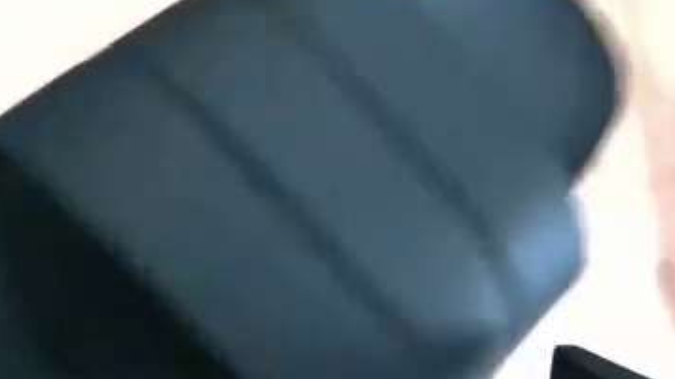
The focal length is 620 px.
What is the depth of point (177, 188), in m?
0.09
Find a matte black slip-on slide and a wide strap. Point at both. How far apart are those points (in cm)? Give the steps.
Matte black slip-on slide: pixel (112, 372), depth ≈ 11.3 cm
Wide strap: pixel (281, 150), depth ≈ 9.5 cm
Offset in the image plane ≈ 5.0 cm
Depth offset = 11.3 - 9.5 = 1.8 cm
Distance = √(offset in the image plane² + depth offset²) = √(5.0² + 1.8²) = 5.3 cm
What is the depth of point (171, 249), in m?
0.09
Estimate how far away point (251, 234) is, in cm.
9.1
